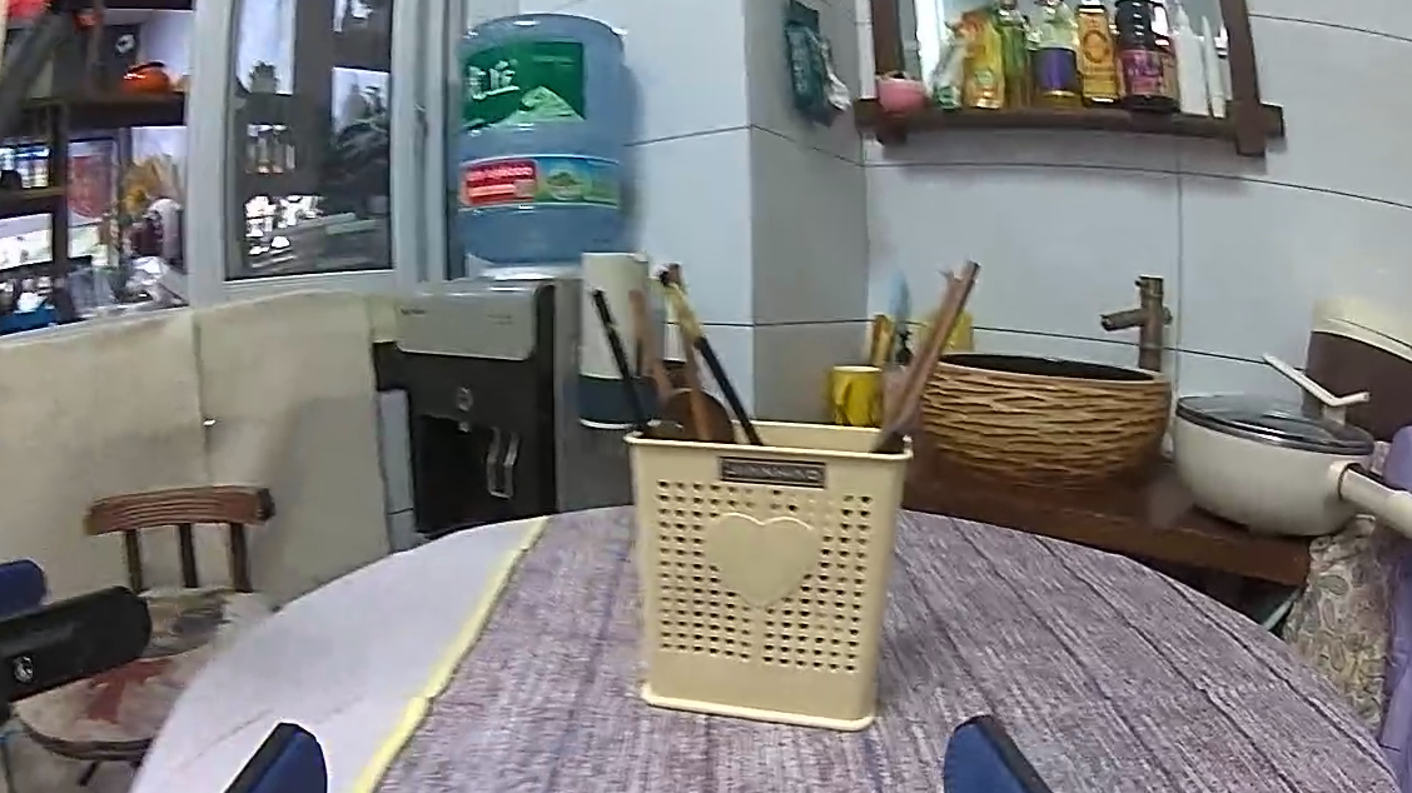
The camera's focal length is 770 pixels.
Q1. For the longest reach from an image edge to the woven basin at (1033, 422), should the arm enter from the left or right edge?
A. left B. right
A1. A

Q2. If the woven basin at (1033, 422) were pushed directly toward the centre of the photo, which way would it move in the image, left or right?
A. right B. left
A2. B

